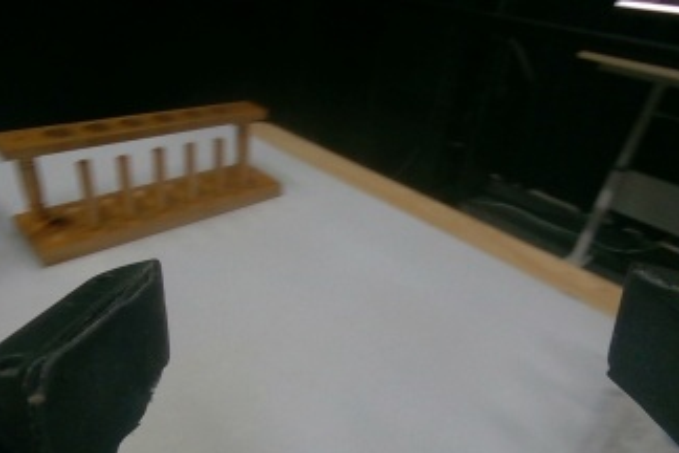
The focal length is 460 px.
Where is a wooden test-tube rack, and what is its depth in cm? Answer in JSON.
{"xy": [68, 229], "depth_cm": 37.1}
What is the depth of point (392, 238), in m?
0.459
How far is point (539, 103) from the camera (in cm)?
200.7
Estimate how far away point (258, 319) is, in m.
0.332
